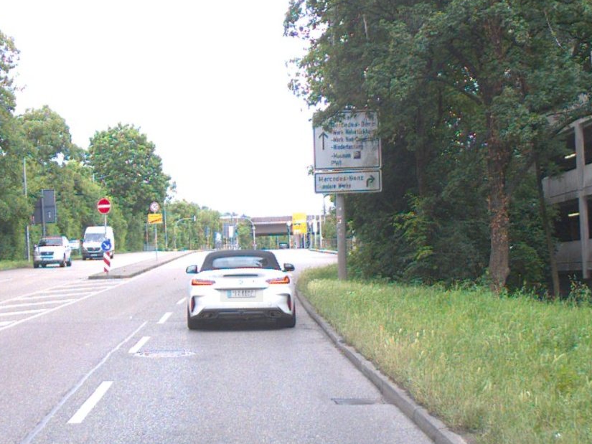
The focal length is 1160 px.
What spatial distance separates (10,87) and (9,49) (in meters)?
2.43

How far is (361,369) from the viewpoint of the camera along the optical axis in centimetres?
1371

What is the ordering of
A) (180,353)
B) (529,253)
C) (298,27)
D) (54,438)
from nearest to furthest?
(54,438), (180,353), (298,27), (529,253)

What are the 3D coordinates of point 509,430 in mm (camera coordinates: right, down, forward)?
(1423, 1338, 7865)

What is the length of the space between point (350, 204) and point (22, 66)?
108 ft

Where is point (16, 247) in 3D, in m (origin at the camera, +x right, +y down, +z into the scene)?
(-17.81, 1.52, 73.08)

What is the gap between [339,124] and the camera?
3300cm

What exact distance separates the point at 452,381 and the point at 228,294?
9042 mm

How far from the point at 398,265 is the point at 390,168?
3002 millimetres

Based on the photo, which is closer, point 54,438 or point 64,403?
point 54,438

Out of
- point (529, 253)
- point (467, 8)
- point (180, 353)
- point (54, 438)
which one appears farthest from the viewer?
point (529, 253)

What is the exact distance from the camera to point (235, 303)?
61.3 ft

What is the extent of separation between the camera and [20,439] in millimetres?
8834

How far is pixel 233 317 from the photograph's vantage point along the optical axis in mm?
18672

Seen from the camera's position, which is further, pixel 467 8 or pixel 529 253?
pixel 529 253

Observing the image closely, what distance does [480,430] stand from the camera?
843cm

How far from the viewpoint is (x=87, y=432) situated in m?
9.13

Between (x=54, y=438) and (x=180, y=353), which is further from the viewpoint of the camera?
(x=180, y=353)

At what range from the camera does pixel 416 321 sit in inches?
625

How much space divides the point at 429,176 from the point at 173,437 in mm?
25491

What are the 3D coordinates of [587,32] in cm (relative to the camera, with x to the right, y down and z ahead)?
(649, -404, 2643)

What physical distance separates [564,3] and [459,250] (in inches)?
453

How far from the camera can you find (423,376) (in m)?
10.4
